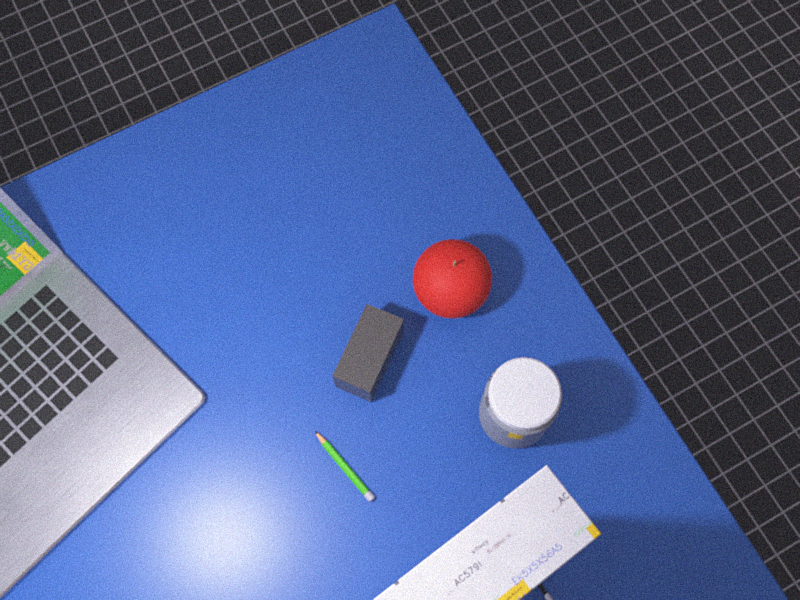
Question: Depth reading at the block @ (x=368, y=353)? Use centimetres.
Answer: 86.1 centimetres

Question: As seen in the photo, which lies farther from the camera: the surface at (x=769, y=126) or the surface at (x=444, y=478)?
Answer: the surface at (x=769, y=126)

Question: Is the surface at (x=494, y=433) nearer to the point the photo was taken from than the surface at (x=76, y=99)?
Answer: yes

